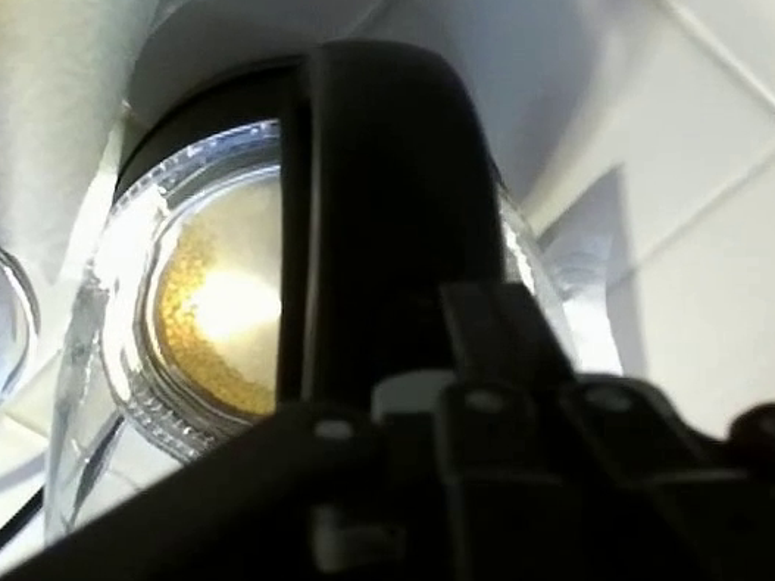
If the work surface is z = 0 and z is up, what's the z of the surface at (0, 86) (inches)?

0.0in

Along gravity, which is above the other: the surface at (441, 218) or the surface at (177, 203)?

the surface at (441, 218)

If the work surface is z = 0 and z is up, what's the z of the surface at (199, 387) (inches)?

2.7in

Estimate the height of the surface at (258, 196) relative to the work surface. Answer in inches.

2.1in

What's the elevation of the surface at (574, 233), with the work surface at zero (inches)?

0.0in

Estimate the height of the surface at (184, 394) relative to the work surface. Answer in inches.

2.8in

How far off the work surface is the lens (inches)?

13.5in

